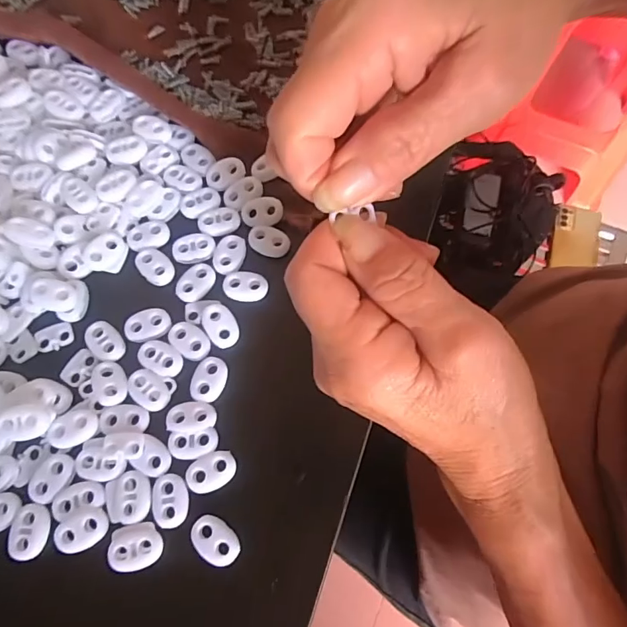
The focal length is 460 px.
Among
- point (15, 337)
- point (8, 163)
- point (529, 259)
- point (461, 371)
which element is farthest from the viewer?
point (529, 259)

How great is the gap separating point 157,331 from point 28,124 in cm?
14.7

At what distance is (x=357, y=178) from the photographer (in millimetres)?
161

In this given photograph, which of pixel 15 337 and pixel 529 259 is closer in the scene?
pixel 15 337

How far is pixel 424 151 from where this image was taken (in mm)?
156

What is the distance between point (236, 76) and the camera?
0.287m

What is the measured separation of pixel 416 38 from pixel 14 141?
233 millimetres

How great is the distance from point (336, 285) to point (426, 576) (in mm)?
275

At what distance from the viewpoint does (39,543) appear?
188mm

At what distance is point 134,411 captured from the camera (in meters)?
0.209

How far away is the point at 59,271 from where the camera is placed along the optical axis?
0.774 ft

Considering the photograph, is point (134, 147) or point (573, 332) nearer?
point (134, 147)

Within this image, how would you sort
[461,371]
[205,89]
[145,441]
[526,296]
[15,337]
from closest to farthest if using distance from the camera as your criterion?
1. [461,371]
2. [145,441]
3. [15,337]
4. [205,89]
5. [526,296]

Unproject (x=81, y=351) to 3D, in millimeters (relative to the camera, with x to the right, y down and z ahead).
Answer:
(-115, 19, 224)

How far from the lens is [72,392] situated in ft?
0.705

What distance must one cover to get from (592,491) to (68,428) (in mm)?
273

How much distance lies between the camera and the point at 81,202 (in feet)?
0.802

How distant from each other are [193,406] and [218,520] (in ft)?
0.170

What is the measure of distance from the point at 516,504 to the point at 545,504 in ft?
0.034

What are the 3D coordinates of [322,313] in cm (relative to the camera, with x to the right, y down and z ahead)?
(0.3, 0.0, 15.4)

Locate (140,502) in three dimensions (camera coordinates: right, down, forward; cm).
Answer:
(-7.6, 8.3, 19.3)

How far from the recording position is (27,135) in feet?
0.861

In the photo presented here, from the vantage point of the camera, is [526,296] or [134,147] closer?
[134,147]
